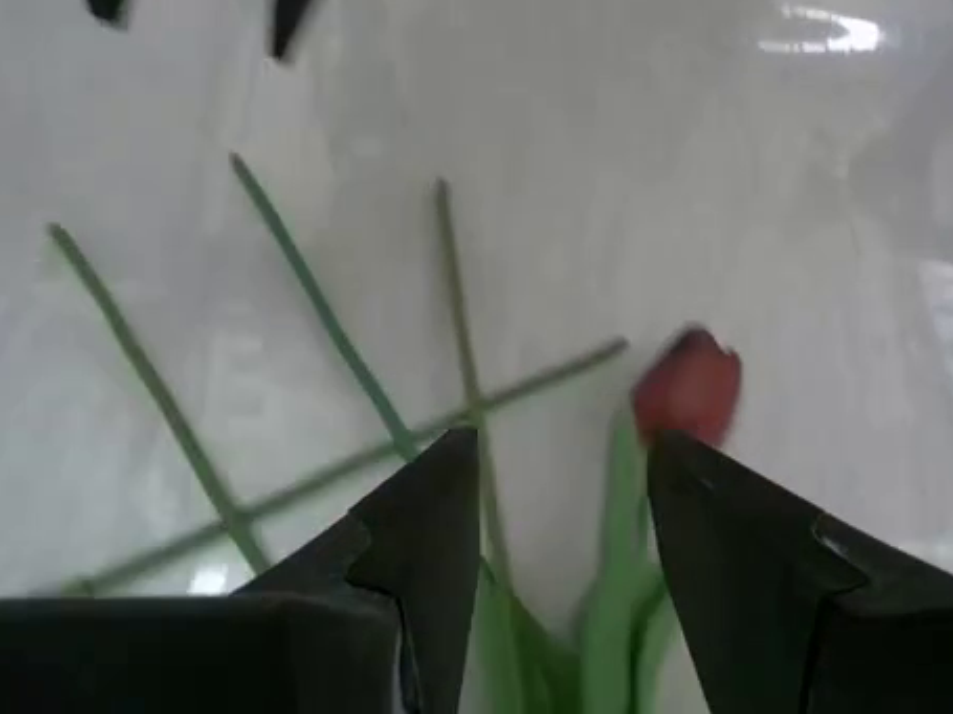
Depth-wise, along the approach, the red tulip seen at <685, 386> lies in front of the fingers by 9.3 cm.
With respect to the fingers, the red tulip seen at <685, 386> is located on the right.
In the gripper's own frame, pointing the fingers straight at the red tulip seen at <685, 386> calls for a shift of 4.5 cm to the right and 2.7 cm down.
